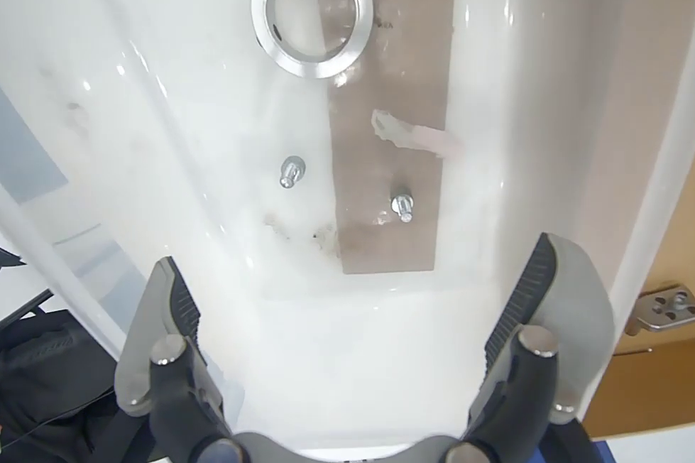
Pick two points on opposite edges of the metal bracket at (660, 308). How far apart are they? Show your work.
Real span ~ 2.7 cm
Edges: (654, 290), (667, 329)
Span in the image = sqrt((667 - 654)**2 + (329 - 290)**2) = 41 px
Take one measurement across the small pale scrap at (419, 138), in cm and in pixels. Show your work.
Real span ~ 5.1 cm
Edges: (371, 123), (461, 151)
Span in the image = sqrt((461 - 371)**2 + (151 - 123)**2) = 94 px
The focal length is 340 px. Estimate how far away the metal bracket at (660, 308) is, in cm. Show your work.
Depth = focal length * real span / span in the image = 340 * 2.7 / 41 = 22.4 cm
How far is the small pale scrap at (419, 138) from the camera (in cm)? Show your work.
Depth = focal length * real span / span in the image = 340 * 5.1 / 94 = 18.4 cm
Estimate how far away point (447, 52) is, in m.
0.157
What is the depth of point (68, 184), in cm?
11.9
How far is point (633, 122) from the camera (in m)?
0.097
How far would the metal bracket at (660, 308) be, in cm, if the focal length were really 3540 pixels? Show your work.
Depth = focal length * real span / span in the image = 3540 * 2.7 / 41 = 233.1 cm
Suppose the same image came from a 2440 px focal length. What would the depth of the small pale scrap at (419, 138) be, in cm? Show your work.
Depth = focal length * real span / span in the image = 2440 * 5.1 / 94 = 132.4 cm
